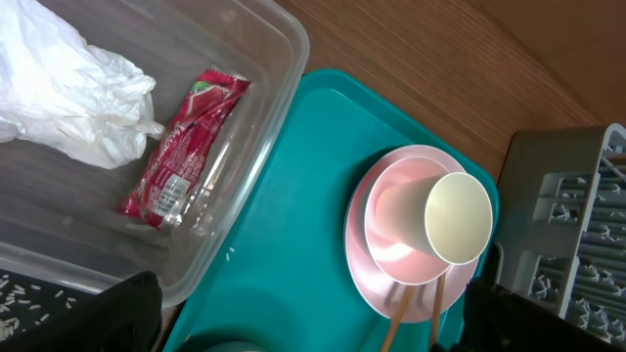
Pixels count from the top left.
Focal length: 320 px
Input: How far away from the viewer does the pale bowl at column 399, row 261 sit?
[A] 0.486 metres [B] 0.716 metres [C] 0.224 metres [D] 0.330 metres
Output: D
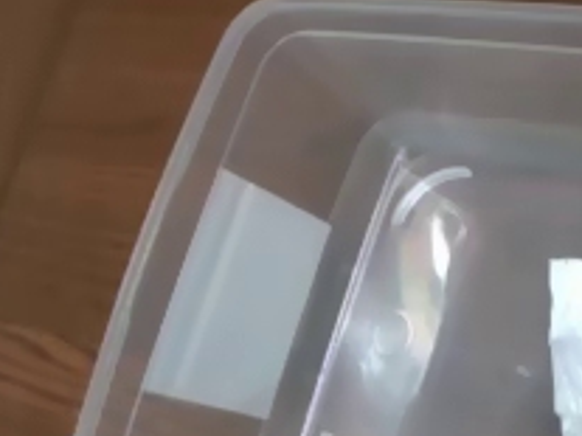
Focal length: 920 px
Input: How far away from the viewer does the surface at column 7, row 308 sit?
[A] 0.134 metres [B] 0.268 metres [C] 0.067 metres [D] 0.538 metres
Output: D
